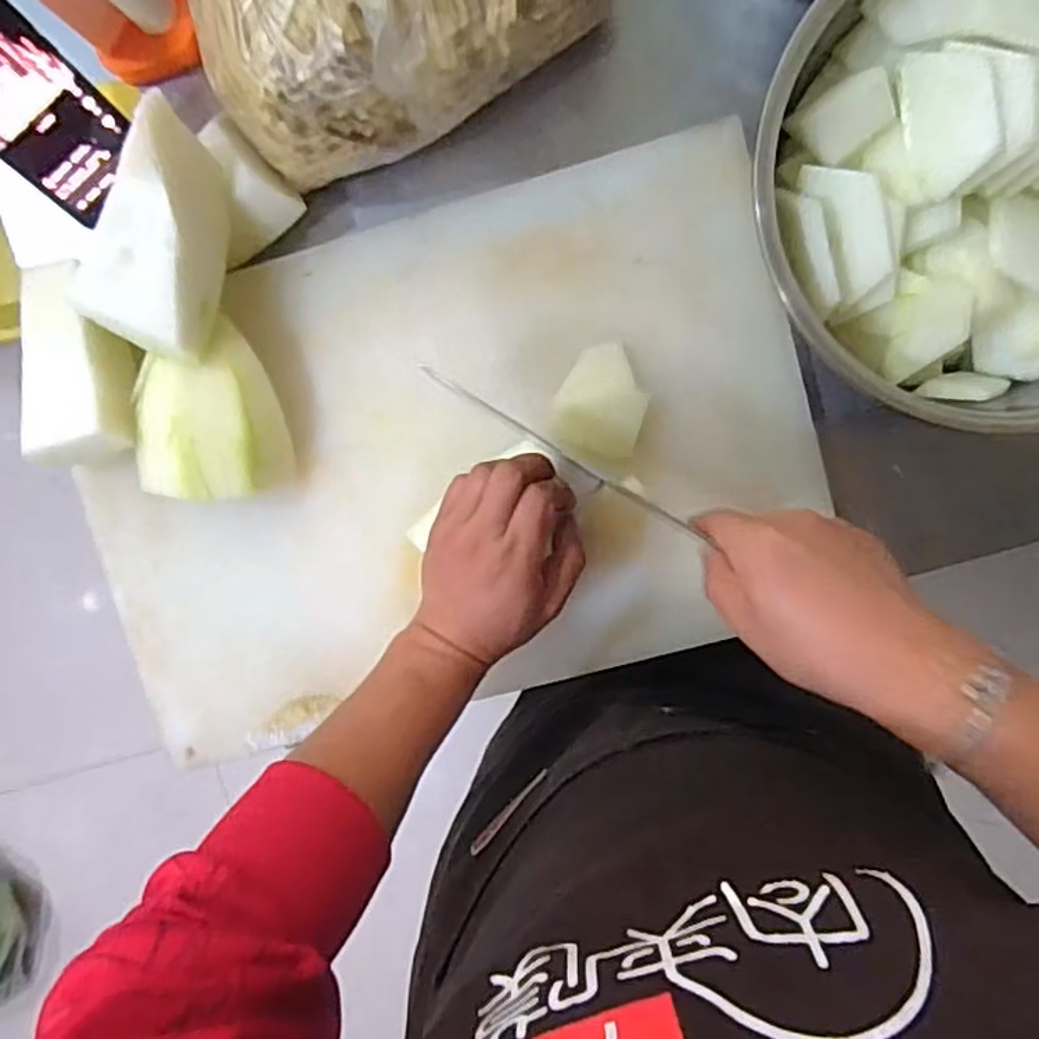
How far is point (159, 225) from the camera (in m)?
0.47
